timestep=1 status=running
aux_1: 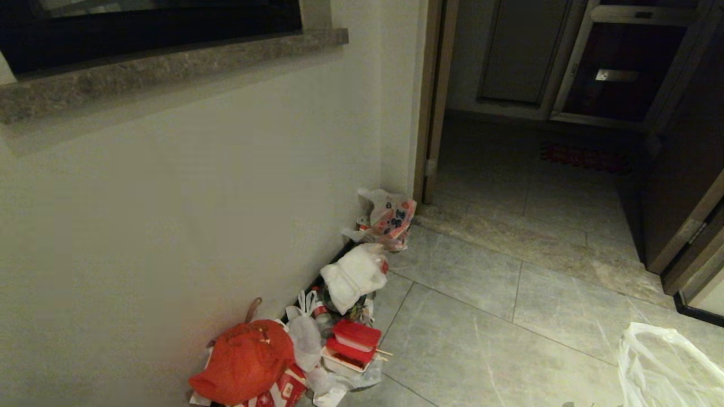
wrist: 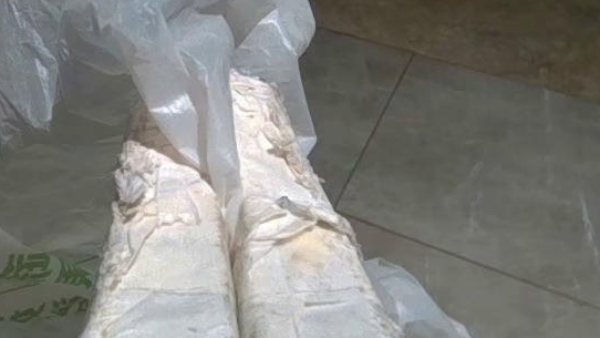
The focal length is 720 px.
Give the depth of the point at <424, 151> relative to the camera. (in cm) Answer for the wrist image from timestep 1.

111.0

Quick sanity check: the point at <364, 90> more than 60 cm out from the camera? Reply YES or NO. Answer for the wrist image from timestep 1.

YES

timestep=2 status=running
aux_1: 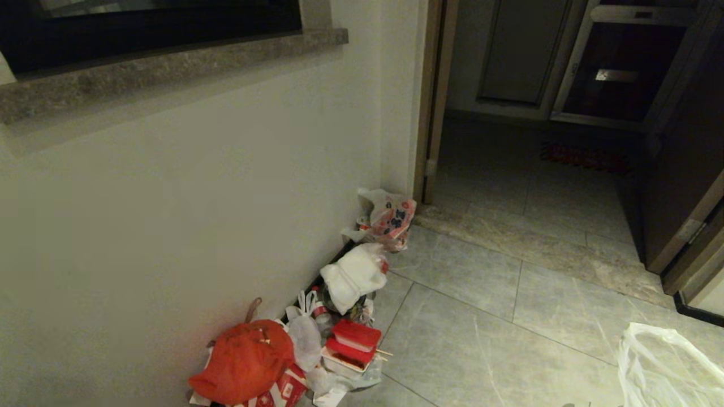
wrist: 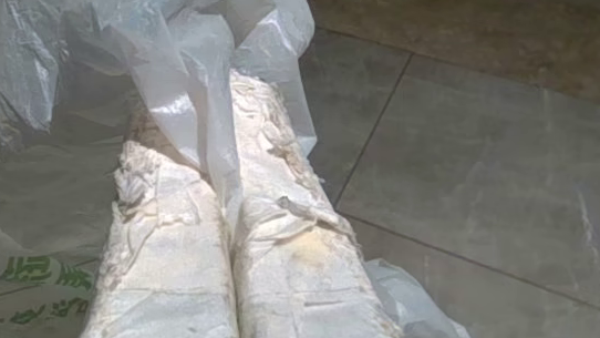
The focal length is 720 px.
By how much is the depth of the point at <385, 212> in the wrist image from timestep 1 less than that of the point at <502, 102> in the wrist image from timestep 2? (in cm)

16.3

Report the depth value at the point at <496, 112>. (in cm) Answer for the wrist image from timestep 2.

117.4

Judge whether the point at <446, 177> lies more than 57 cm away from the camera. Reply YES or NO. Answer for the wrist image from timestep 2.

YES

